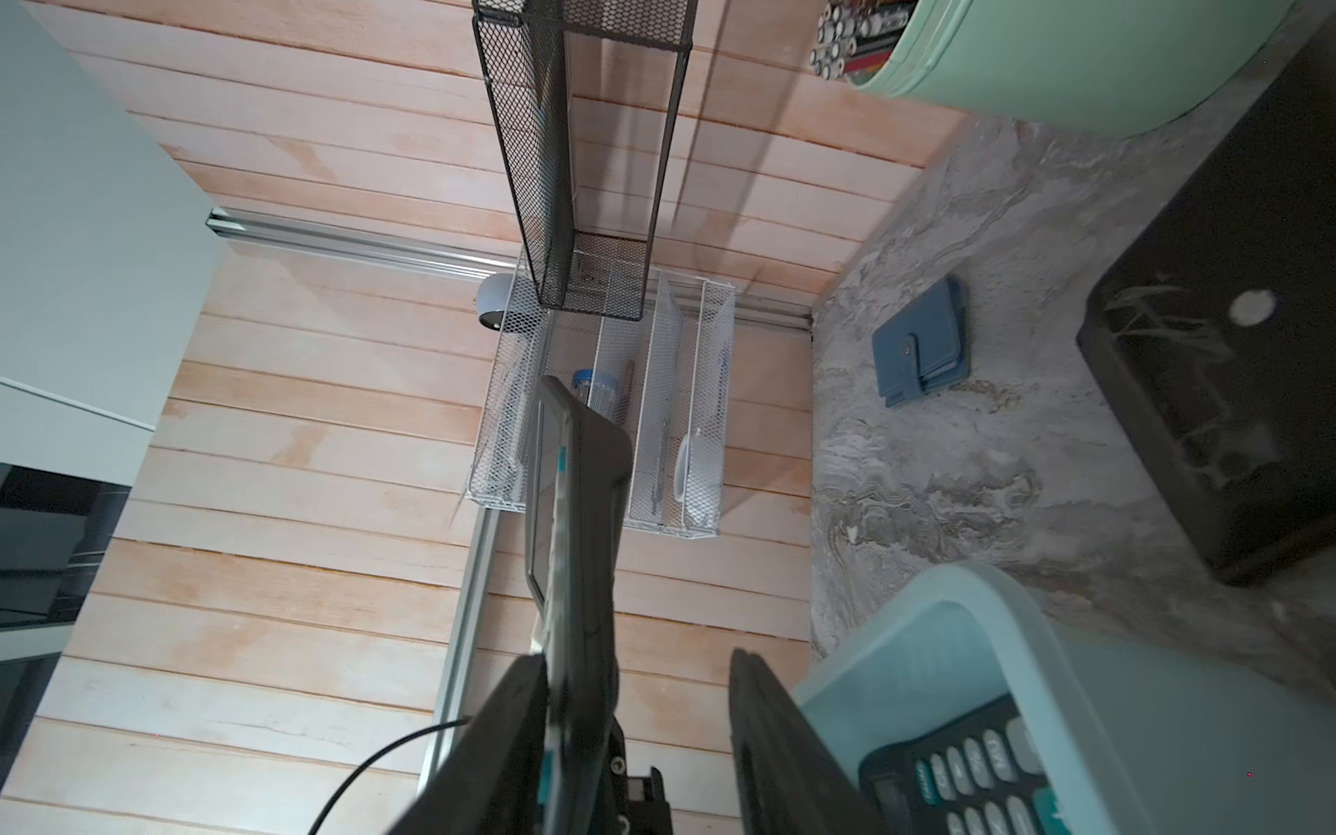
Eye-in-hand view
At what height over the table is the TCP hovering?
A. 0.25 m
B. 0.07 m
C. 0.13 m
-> A
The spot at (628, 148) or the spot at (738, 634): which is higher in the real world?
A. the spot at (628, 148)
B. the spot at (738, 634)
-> A
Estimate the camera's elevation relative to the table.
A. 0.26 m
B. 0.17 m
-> A
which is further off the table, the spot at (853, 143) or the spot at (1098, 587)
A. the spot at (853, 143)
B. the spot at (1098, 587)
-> A
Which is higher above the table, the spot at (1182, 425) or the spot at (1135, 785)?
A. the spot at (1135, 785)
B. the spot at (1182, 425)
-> A
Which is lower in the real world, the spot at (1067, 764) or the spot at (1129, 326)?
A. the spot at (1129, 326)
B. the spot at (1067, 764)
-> A
